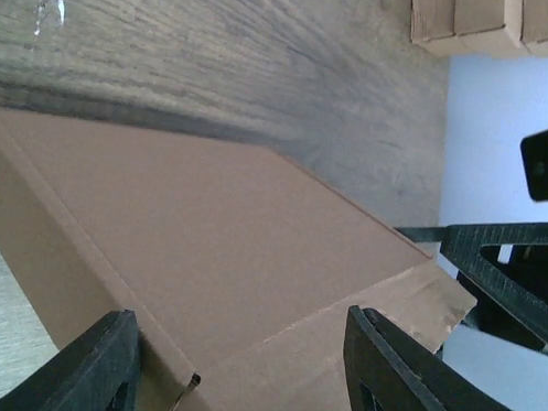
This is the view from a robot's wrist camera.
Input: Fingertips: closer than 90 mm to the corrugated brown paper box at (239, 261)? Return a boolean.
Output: True
